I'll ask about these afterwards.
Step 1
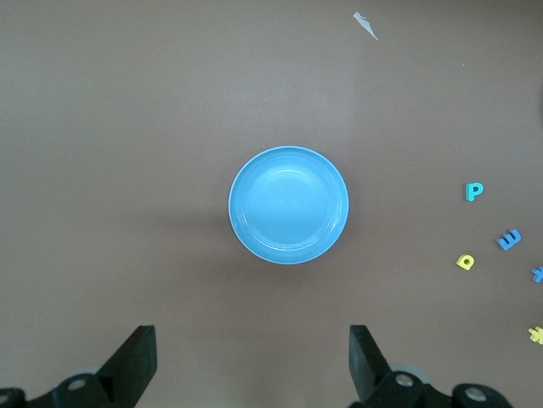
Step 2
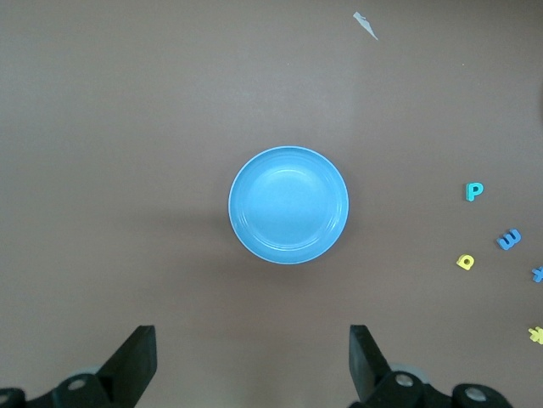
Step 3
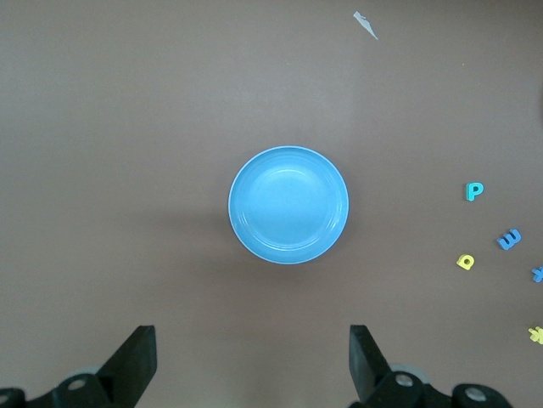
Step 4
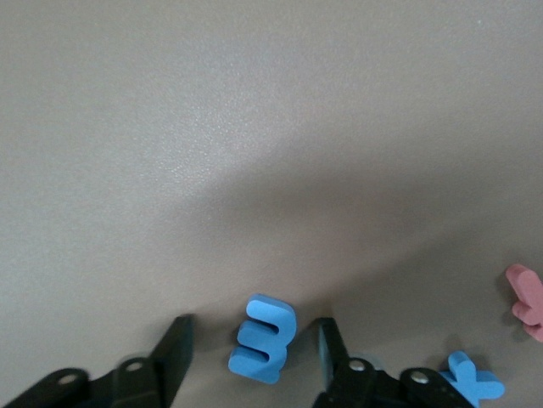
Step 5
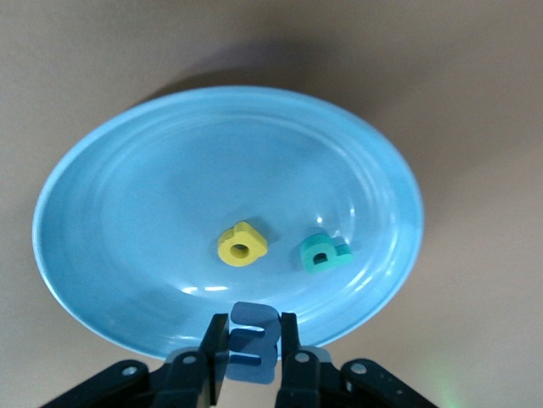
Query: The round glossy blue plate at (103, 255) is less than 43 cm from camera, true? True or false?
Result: true
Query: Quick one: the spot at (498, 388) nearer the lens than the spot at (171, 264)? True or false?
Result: false
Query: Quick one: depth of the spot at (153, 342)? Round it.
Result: approx. 22 cm
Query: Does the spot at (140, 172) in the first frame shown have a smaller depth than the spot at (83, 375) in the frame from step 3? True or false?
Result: false
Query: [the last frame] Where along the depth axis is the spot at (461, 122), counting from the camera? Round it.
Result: approx. 17 cm
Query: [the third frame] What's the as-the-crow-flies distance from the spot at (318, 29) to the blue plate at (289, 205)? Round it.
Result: approx. 29 cm
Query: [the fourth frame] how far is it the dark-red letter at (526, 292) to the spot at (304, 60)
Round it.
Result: approx. 14 cm
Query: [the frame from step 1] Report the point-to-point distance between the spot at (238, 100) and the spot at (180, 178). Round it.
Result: approx. 16 cm
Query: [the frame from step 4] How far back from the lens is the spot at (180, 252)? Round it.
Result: approx. 15 cm
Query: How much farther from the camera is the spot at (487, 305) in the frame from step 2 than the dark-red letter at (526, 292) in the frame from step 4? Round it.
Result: 46 cm
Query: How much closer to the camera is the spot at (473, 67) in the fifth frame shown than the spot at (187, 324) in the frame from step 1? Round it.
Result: 44 cm
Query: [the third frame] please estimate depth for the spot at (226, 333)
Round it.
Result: approx. 60 cm
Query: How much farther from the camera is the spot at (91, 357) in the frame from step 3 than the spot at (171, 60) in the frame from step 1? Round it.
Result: 8 cm
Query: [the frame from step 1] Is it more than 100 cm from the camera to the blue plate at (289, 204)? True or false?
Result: false
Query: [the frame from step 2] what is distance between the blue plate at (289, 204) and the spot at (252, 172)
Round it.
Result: approx. 8 cm
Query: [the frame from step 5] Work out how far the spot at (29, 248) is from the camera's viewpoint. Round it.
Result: approx. 19 cm
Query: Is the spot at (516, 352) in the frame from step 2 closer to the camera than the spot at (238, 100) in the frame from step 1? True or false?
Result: false
